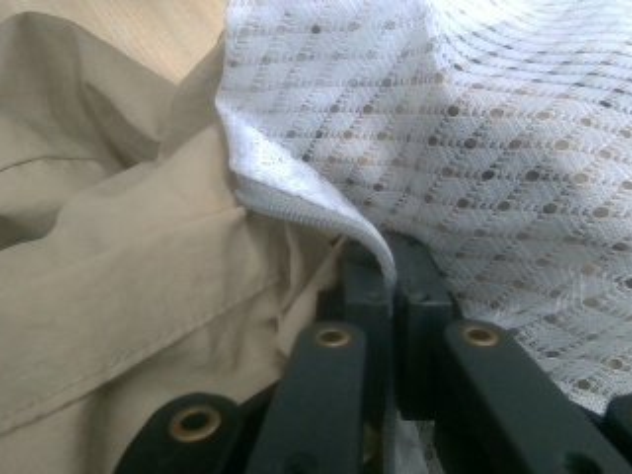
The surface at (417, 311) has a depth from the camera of 76 mm.
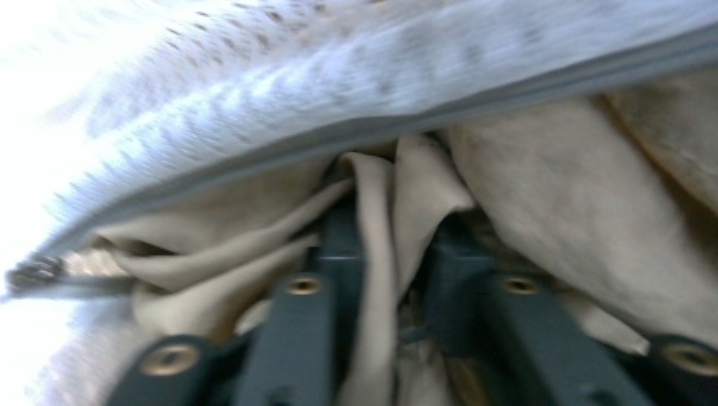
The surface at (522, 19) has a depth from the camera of 63 mm.
